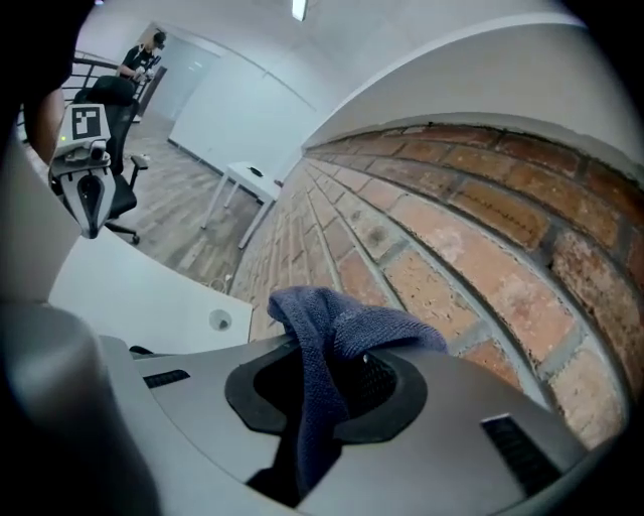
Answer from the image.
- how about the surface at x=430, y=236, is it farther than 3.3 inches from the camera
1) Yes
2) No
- 1)
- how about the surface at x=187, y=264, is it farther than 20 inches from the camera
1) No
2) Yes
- 2)
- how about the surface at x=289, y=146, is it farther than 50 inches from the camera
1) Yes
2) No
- 1)
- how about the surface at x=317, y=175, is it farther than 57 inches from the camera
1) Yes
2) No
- 2)
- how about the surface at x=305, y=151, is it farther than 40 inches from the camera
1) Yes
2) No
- 1)
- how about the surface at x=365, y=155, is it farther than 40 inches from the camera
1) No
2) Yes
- 1)
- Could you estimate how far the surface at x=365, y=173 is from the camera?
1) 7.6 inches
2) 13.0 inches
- 2)
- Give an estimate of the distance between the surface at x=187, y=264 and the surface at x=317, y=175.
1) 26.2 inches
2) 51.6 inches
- 2)
